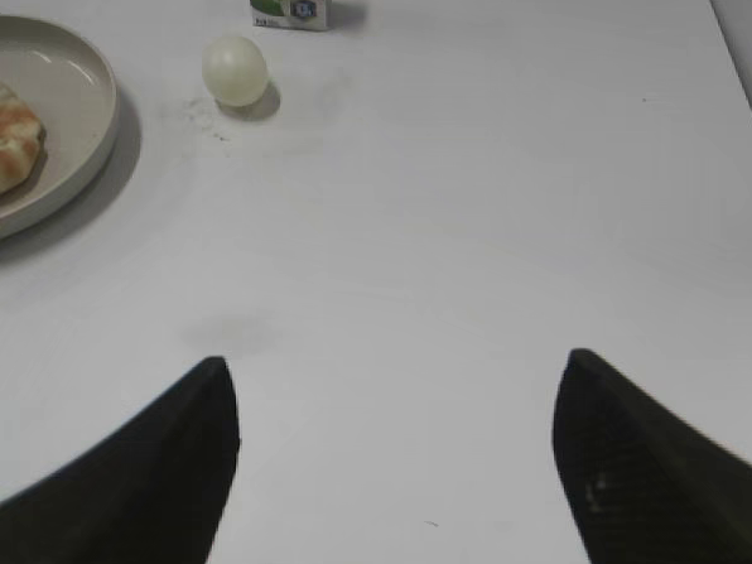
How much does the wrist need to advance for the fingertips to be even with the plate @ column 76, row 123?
33.4 centimetres.

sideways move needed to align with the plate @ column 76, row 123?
Left by 21.3 centimetres.

